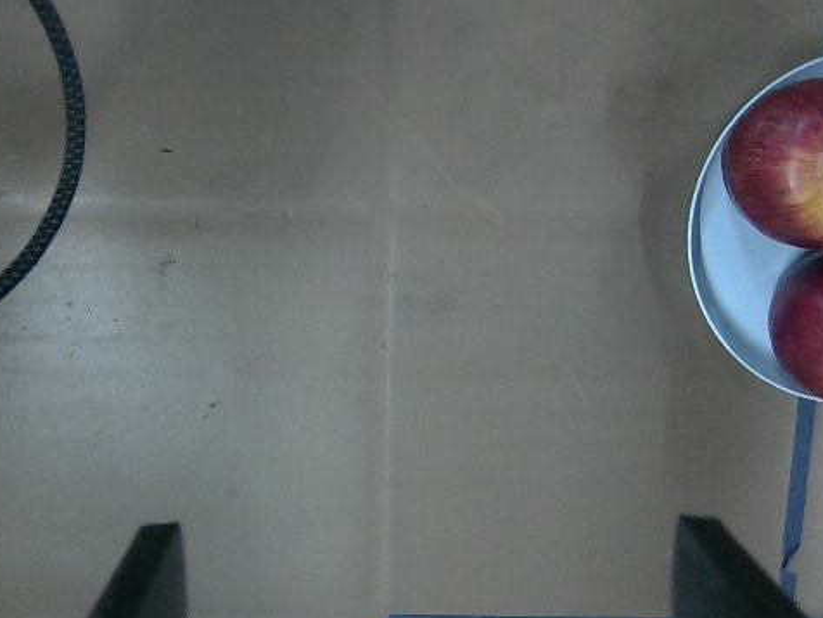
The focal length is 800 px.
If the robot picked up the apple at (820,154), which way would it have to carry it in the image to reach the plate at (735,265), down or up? down
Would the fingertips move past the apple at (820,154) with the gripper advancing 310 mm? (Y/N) Y.
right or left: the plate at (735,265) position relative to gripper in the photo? right
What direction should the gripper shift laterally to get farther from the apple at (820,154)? left
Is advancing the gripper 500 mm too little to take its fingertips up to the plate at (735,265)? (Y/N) N.
